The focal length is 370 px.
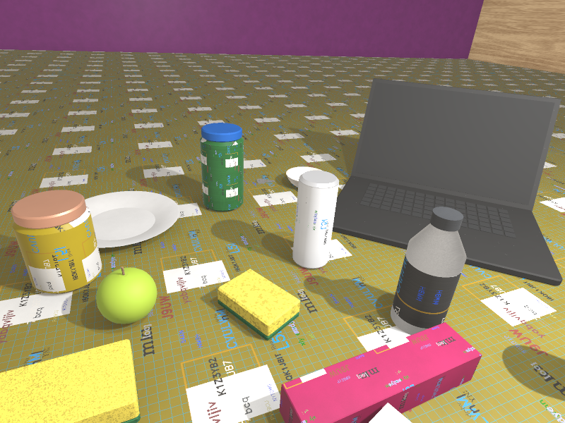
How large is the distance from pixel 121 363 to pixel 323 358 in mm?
200

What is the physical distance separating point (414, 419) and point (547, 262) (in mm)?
371

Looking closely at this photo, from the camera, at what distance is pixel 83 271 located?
453mm

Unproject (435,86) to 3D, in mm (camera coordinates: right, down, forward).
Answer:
(320, -262, 767)

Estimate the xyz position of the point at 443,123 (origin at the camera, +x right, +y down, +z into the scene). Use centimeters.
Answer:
(33.5, -18.2, 76.0)

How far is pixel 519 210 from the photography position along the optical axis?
0.707 metres

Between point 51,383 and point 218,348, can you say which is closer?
point 51,383

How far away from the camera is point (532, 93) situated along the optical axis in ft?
6.944

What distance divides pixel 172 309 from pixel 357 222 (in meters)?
0.338

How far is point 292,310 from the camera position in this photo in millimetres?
424

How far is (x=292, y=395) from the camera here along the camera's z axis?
307mm

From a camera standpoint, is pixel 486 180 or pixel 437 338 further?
pixel 486 180

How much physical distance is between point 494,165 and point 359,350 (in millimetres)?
532

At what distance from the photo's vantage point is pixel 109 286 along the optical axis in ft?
1.280

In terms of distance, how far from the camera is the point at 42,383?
1.031 ft

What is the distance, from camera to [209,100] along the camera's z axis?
1473 millimetres

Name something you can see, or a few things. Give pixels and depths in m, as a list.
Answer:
- sponge [258, 303]: 0.421 m
- box [382, 379]: 0.326 m
- bottle [429, 273]: 0.383 m
- plate [131, 216]: 0.620 m
